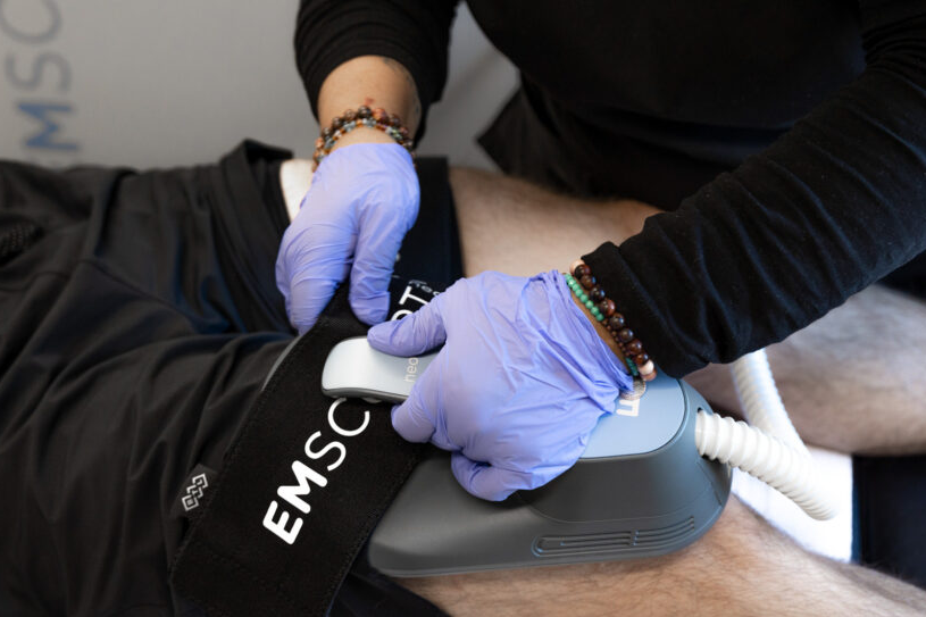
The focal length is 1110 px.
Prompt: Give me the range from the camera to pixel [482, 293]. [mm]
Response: 706 mm

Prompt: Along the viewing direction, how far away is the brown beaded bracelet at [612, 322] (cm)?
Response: 68.6 cm

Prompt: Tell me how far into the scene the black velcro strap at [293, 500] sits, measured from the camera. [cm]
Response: 67.9 cm

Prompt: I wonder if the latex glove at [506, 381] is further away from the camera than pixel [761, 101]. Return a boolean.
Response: false

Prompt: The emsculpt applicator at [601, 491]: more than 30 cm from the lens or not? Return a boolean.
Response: true

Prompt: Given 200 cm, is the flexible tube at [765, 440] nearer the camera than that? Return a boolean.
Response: true

